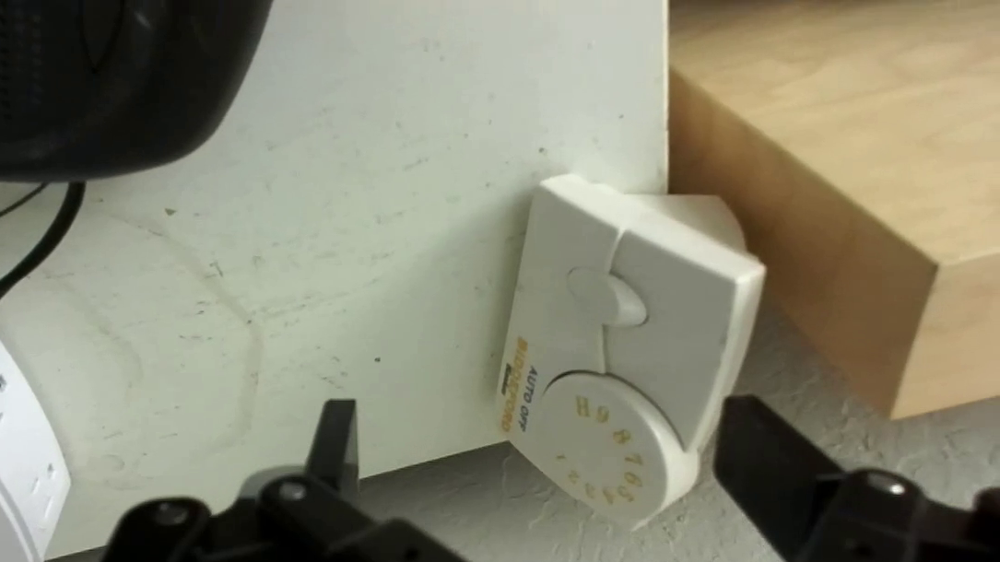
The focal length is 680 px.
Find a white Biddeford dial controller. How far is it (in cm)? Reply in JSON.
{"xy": [635, 350], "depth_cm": 20.2}
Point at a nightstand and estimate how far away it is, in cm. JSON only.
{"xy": [374, 230], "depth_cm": 22.1}
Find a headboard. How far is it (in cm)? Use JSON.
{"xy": [908, 157], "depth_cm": 17.6}
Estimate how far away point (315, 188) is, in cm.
20.9
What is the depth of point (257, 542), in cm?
11.2
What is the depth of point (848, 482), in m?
0.117
